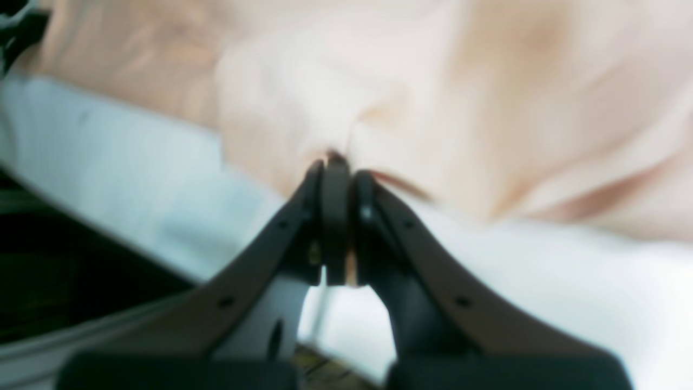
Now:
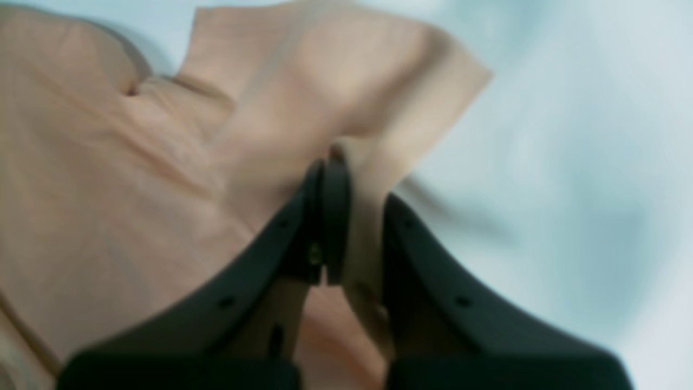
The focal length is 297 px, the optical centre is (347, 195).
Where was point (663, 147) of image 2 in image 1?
out of view
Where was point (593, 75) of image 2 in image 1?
out of view
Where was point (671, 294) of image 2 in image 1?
out of view
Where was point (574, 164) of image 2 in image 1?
out of view
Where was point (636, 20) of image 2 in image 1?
out of view
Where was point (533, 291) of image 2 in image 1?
out of view
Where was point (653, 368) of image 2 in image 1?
out of view
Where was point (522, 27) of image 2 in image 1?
out of view
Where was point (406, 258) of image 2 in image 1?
on the gripper
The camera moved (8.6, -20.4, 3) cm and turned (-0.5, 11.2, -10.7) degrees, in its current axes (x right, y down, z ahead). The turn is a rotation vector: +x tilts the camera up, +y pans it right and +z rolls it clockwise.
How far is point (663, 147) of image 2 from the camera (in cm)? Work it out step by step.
In image 1: out of view, so can't triangulate
Depth ≈ 13.5 cm
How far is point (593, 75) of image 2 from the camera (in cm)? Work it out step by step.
In image 1: out of view, so can't triangulate
Depth ≈ 14.2 cm
